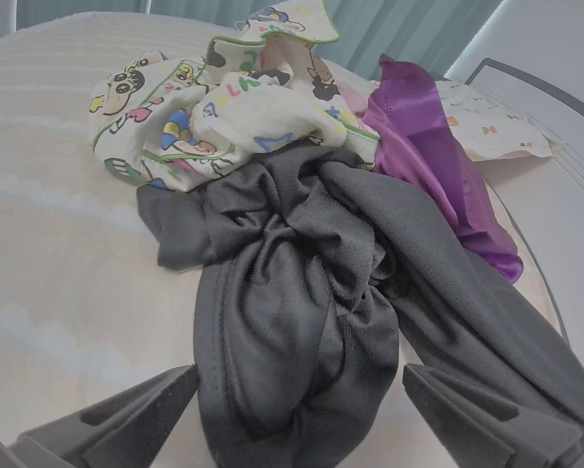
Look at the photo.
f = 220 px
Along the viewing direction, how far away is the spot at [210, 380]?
~3.2 inches
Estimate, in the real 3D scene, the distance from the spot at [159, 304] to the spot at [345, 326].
~3.6 inches
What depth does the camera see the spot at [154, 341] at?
~3.4 inches
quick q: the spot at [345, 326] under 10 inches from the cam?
Yes
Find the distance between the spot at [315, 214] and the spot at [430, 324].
~3.3 inches
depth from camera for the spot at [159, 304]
~3.9 inches
